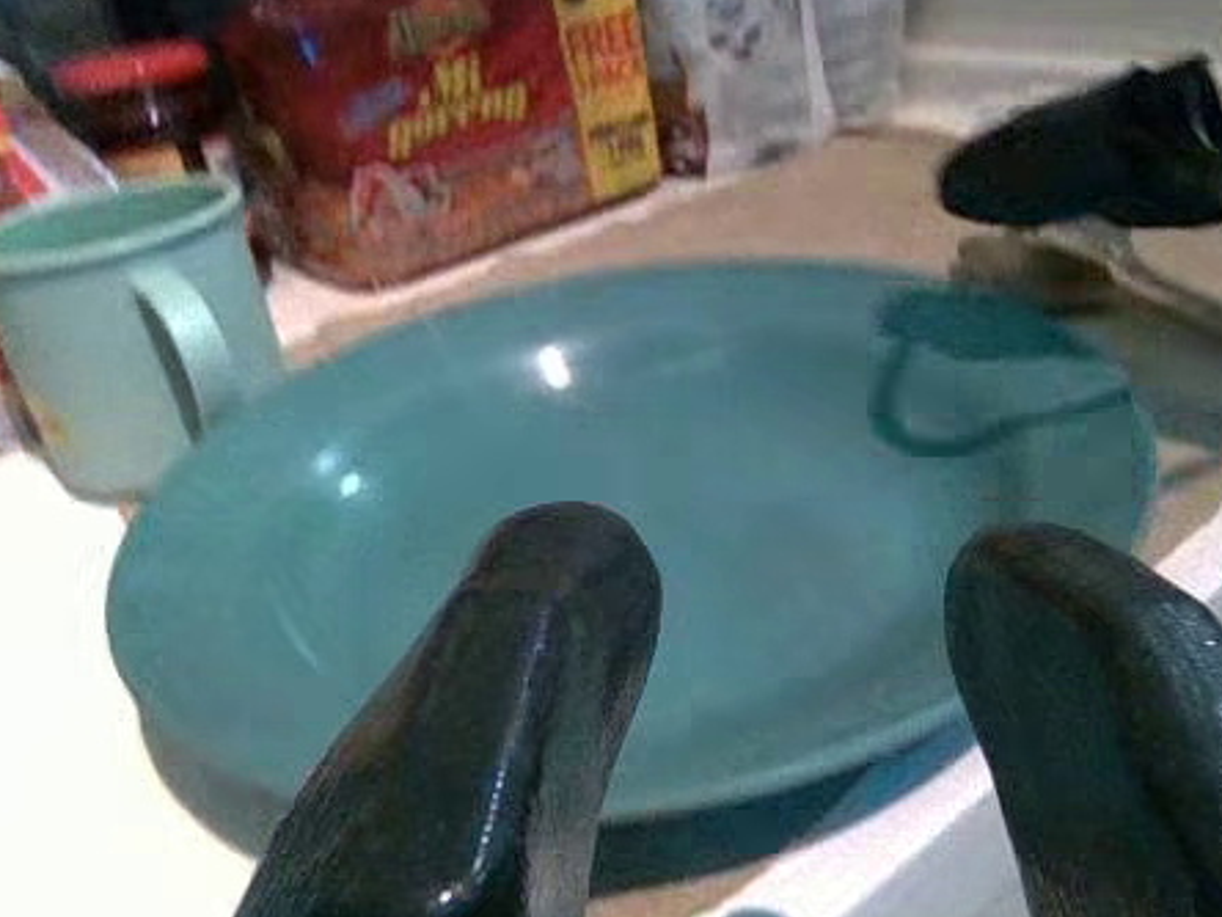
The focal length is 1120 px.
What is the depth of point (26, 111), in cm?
38.5
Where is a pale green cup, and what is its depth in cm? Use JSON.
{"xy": [125, 304], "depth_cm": 30.2}
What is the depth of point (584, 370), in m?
0.331
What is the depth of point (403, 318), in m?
0.418
